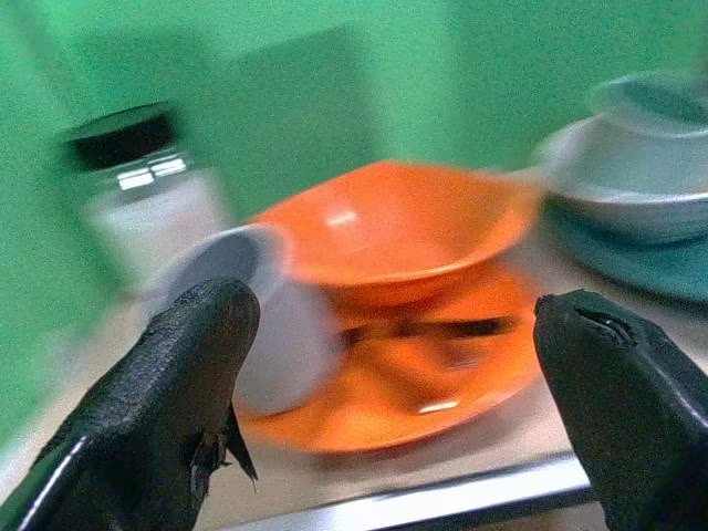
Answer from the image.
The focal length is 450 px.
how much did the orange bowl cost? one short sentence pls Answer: I can't tell its price from the photo.
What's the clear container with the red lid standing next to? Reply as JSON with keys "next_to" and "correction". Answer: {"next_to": "a pale grey-white cup", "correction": "the container's lid is black, not red"}
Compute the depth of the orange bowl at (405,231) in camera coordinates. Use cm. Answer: Roughly 38.4 cm.
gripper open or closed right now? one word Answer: Open
